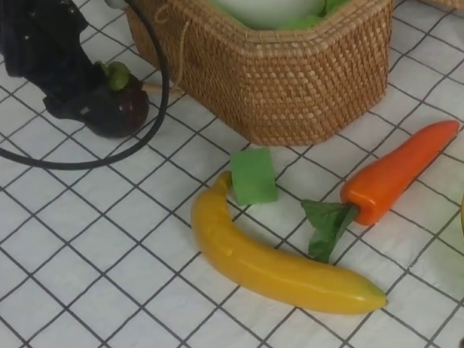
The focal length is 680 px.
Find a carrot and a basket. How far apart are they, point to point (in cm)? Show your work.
Carrot: pixel (377, 184), depth ≈ 55.1 cm
Basket: pixel (287, 83), depth ≈ 55.6 cm
Offset in the image plane ≈ 11.0 cm
Depth offset = 55.6 - 55.1 = 0.5 cm
Straight-line distance = √(offset in the image plane² + depth offset²) = √(11.0² + 0.5²) = 11.0 cm
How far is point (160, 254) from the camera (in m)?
0.572
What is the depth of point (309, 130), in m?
0.607
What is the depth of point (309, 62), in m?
0.540
